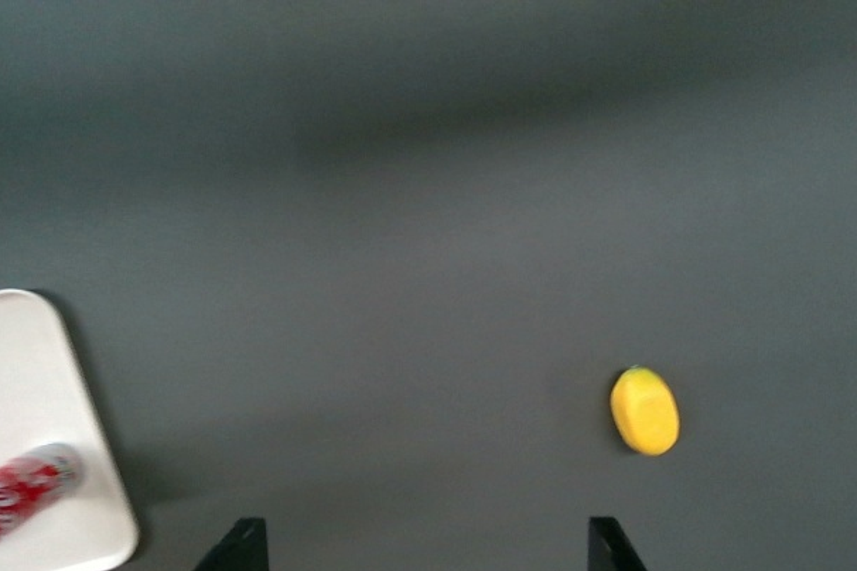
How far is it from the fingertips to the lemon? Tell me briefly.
From the end effector fingertips to the lemon it is 373 millimeters.
